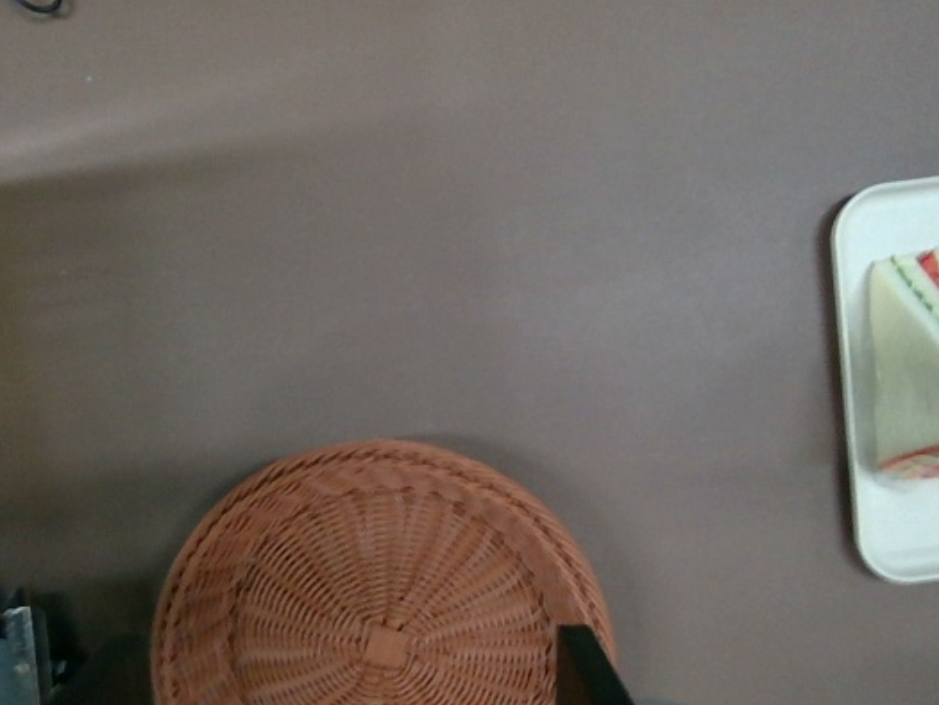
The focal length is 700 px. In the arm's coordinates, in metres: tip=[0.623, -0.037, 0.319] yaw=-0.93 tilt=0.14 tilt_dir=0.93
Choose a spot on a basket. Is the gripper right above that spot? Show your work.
Basket: pixel (362, 609)
Spot straight below the gripper: (447, 474)
Offset right in the picture ≈ -0.060 m
Offset up in the picture ≈ -0.097 m
Picture right, in the arm's axes = (cos(yaw), sin(yaw)) = (cos(-0.93), sin(-0.93)) = (0.598, -0.802)
Picture up, in the arm's axes = (-sin(yaw), cos(yaw)) = (0.802, 0.598)
Move = offset right * picture right + offset up * picture up = -0.060 * (0.598, -0.802) + (-0.097) * (0.802, 0.598) = (-0.114, -0.010) m
Goal = tip + move = (0.623, -0.037) + (-0.114, -0.010) = (0.509, -0.047) m
Length of the move = sqrt((-0.114)^2 + (-0.010)^2) = 0.114 m
Lined up (within 0.02 m)? 0.114 >= 0.02, so no
